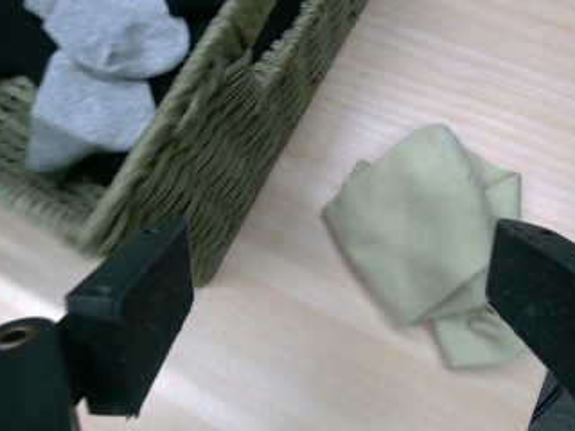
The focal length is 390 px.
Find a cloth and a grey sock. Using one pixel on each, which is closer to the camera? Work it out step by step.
Cloth: at (426, 223), depth ≈ 20.5 cm
Grey sock: at (94, 72), depth ≈ 23.4 cm
Depths: 20.5 < 23.4
Closer: cloth
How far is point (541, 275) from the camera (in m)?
0.079
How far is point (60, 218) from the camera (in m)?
0.116
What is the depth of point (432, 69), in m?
0.247
